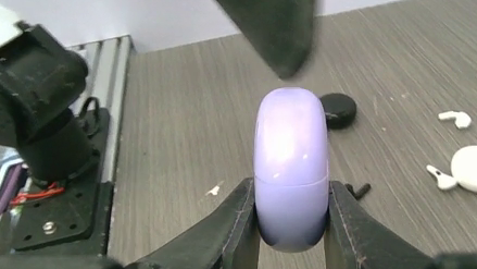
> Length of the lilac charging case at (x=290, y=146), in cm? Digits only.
4.6
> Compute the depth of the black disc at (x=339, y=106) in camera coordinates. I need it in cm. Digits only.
46.3
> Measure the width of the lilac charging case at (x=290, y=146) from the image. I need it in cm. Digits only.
2.0
